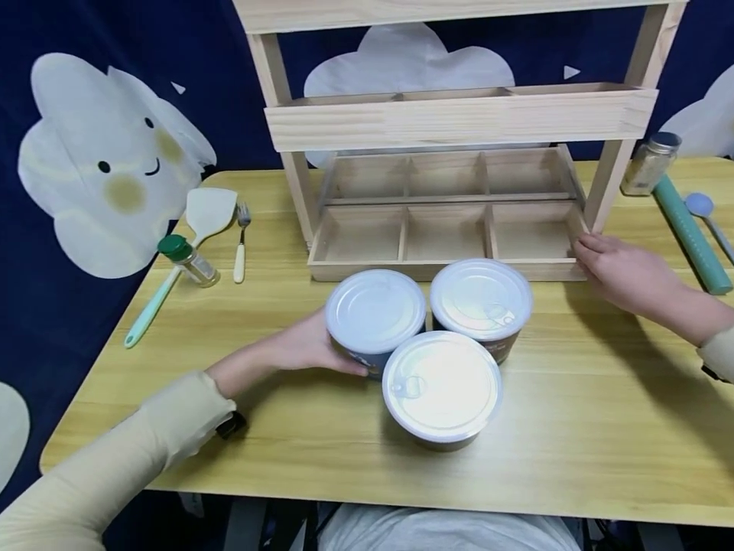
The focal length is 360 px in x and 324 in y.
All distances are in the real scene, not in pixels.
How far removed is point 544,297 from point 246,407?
0.420 m

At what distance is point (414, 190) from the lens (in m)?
0.671

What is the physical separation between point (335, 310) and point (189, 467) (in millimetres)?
263

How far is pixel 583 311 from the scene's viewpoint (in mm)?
455

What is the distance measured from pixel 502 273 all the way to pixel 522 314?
53 millimetres

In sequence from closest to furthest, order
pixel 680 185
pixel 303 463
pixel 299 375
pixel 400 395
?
1. pixel 400 395
2. pixel 303 463
3. pixel 299 375
4. pixel 680 185

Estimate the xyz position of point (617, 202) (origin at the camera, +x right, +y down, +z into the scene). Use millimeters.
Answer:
(415, -134, 556)

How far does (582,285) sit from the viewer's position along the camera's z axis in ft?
1.555

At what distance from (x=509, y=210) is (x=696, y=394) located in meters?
0.351

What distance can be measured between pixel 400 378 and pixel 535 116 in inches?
12.53

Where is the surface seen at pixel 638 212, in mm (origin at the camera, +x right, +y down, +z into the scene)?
(436, -112, 536)

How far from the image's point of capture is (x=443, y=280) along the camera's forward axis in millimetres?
371

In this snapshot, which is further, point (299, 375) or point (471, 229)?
point (471, 229)

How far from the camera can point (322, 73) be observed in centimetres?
58.5

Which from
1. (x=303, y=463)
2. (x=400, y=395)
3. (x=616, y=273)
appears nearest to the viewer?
(x=400, y=395)

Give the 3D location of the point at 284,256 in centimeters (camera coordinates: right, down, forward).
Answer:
(-13.5, -3.4, 60.7)

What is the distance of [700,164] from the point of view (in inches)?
23.51

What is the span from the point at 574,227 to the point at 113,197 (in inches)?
27.35

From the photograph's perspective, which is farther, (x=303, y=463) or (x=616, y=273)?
(x=303, y=463)

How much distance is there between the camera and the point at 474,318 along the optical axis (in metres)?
0.349

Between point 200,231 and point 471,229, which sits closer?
point 471,229

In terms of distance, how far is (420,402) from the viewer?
12.18 inches

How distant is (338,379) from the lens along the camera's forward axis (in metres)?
0.451
